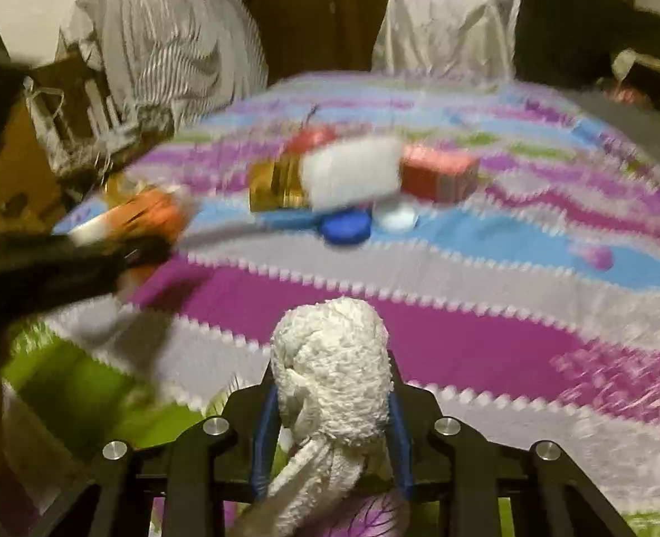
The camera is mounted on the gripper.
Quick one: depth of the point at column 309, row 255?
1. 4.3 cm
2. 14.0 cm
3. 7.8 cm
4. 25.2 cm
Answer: 4
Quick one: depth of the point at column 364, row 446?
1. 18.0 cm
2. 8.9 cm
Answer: 2
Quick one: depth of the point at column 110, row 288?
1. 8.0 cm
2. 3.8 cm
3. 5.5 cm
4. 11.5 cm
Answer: 4
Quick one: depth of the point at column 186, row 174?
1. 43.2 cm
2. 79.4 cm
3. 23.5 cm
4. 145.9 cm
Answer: 1
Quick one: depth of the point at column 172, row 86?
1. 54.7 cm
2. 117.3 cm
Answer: 2
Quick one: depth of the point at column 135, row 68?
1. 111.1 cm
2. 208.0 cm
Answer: 1
